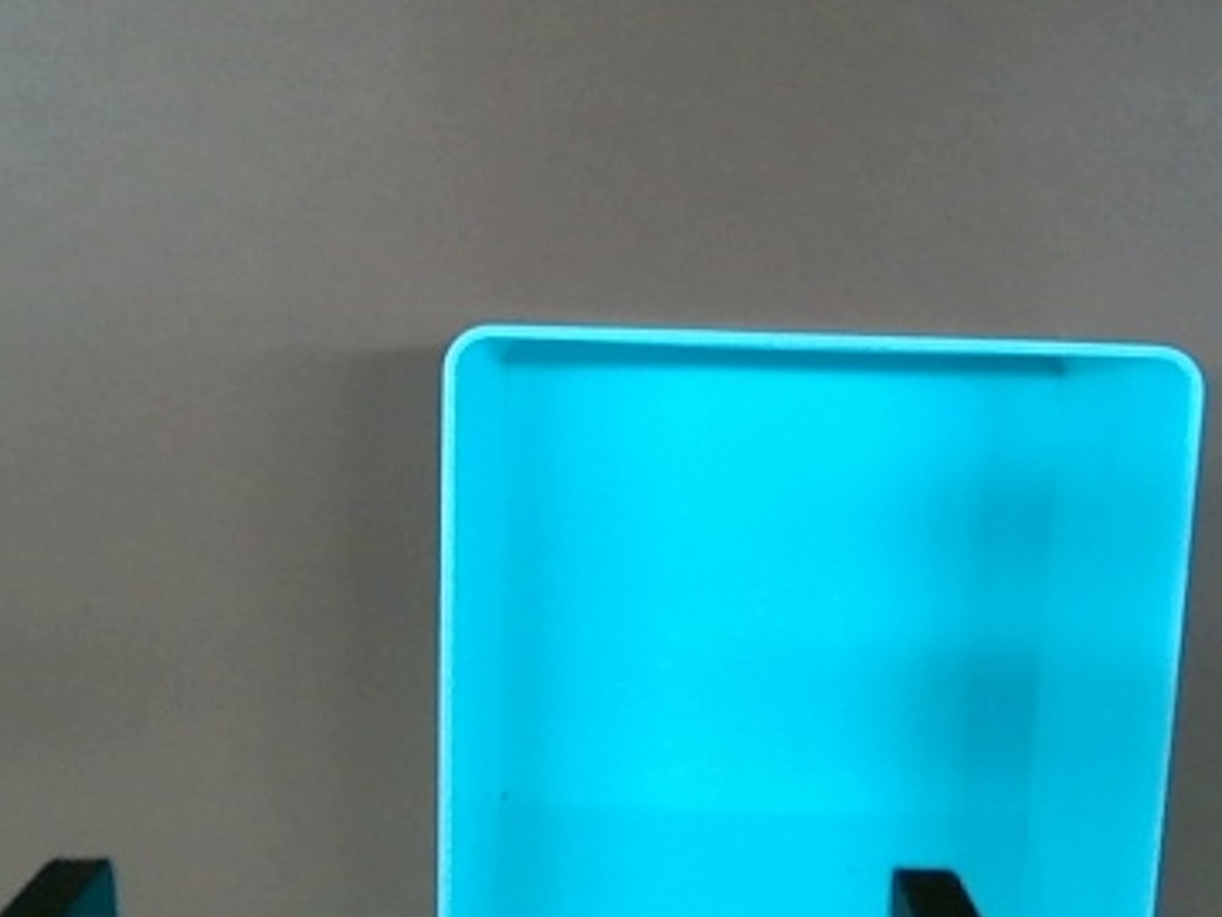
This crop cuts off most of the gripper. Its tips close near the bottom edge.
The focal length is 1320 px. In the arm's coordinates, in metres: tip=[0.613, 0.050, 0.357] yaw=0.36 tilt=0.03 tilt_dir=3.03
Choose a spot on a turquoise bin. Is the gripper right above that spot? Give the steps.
Turquoise bin: pixel (816, 613)
Going straight down, the gripper lands at: (587, 473)
Offset right in the picture ≈ 0.091 m
Offset up in the picture ≈ -0.058 m
Picture right, in the arm's axes = (cos(yaw), sin(yaw)) = (cos(0.36), sin(0.36)) = (0.936, 0.352)
Picture up, in the arm's axes = (-sin(yaw), cos(yaw)) = (-0.352, 0.936)
Move = offset right × picture right + offset up × picture up = 0.091 × (0.936, 0.352) + (-0.058) × (-0.352, 0.936) = (0.106, -0.022) m
Goal = tip + move = (0.613, 0.050) + (0.106, -0.022) = (0.719, 0.028) m
Length of the move = √(0.106² + (-0.022)²) = 0.108 m
Lined up (within 0.02 m)? 0.108 ≥ 0.02, so no
